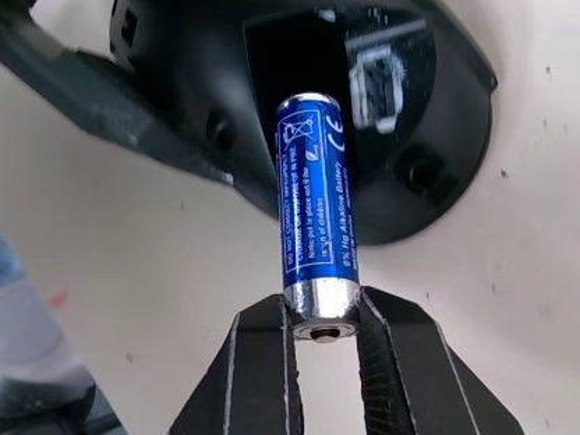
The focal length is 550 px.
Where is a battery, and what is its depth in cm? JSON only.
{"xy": [321, 289], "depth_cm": 9.7}
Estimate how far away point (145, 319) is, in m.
0.165
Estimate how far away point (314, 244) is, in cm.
10.1
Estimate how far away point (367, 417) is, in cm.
8.6
